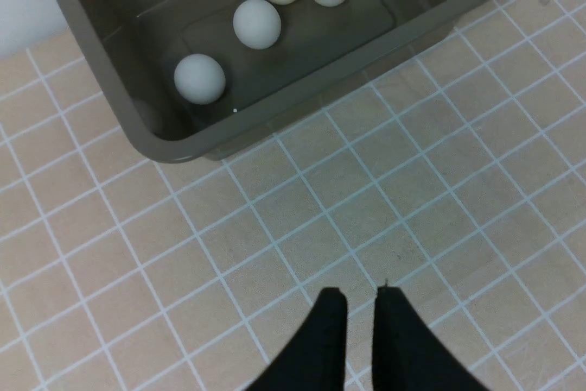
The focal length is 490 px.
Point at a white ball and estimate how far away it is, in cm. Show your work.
Position in the image: (198, 74)
Opposite edges: (182, 96), (216, 62)
Size in pixels = sqrt((216 - 182)**2 + (96 - 62)**2) = 48 px
Actual size ~ 3.9 cm
Distance = focal length * actual size / size in pixels = 490 * 3.9 / 48 = 39.8 cm
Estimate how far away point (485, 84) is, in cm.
43.4
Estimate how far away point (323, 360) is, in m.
0.082
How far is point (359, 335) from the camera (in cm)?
36.5
